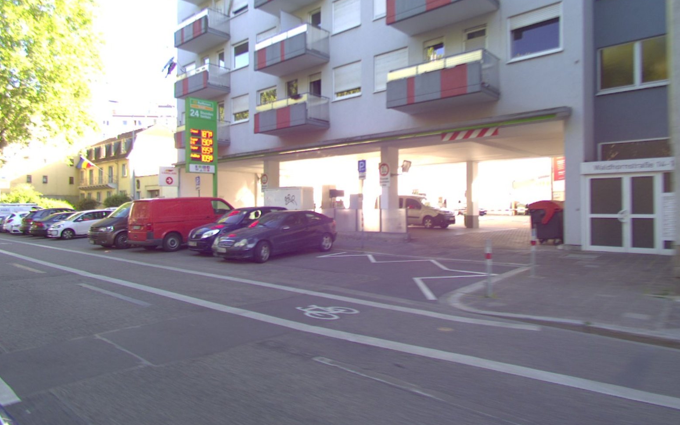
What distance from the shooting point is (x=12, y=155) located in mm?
54691

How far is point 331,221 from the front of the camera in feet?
48.2

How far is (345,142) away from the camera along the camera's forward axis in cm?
1745

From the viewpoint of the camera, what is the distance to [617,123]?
12.6 m

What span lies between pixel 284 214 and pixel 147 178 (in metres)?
44.0

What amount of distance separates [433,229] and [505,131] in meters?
8.52

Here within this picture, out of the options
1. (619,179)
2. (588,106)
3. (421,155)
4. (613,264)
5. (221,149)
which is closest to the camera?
(613,264)

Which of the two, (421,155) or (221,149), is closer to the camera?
(421,155)

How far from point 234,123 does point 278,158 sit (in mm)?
3626

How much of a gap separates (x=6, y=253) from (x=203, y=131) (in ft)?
28.5

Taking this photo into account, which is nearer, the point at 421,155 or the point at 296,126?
the point at 296,126

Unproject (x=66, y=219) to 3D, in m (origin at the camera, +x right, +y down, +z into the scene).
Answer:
(-15.16, 0.36, 24.54)

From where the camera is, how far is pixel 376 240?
17078mm

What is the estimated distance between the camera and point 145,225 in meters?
15.4

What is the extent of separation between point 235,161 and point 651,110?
1854 centimetres

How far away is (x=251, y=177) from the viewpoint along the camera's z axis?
31.3 m

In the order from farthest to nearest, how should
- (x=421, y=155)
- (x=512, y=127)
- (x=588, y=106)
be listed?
(x=421, y=155), (x=512, y=127), (x=588, y=106)

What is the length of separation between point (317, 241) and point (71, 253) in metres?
9.31

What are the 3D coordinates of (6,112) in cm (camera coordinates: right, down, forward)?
(-3413, -996, 4519)

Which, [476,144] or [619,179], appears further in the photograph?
[476,144]

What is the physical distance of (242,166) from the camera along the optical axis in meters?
26.0

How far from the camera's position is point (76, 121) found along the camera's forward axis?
46217 mm

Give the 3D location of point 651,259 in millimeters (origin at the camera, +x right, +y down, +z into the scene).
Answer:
(7228, 1065, 10093)
